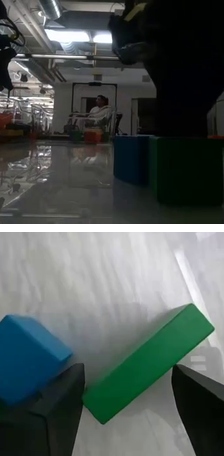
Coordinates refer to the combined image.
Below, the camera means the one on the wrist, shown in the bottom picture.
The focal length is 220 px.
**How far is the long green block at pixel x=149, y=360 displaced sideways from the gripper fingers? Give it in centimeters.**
right by 0.7cm

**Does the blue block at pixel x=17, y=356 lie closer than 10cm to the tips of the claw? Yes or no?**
yes

